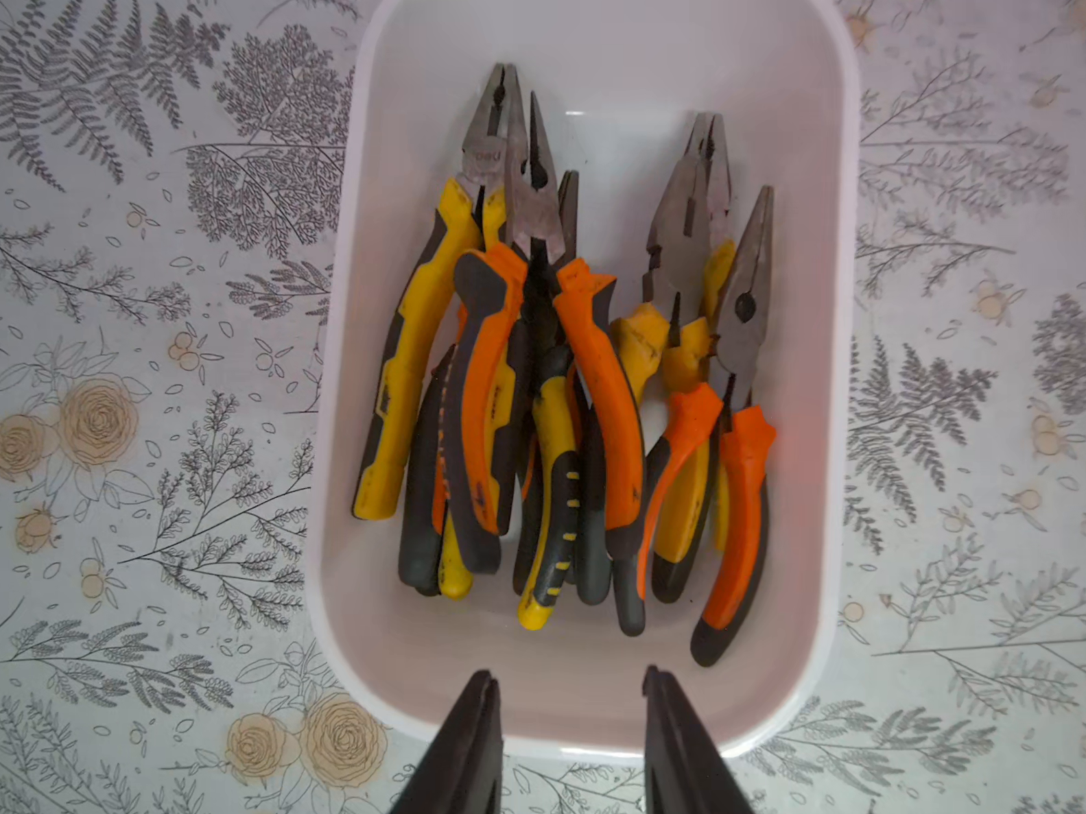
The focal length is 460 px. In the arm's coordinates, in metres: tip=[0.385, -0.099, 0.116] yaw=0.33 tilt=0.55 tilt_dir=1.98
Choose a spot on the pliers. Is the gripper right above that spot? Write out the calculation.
Pliers: at (471, 215)
Spot straight below the gripper: (595, 588)
Offset right in the picture ≈ -0.046 m
Offset up in the picture ≈ 0.131 m
Picture right, in the arm's axes = (cos(yaw), sin(yaw)) = (cos(0.33), sin(0.33)) = (0.946, 0.324)
Picture up, in the arm's axes = (-sin(yaw), cos(yaw)) = (-0.324, 0.946)
Move = offset right · picture right + offset up · picture up = -0.046 · (0.946, 0.324) + 0.131 · (-0.324, 0.946) = (-0.086, 0.109) m
New position = tip + move = (0.385, -0.099) + (-0.086, 0.109) = (0.299, 0.010) m
Length of the move = √((-0.086)² + 0.109²) = 0.139 m
Lined up (within 0.02 m)? 0.139 ≥ 0.02, so no
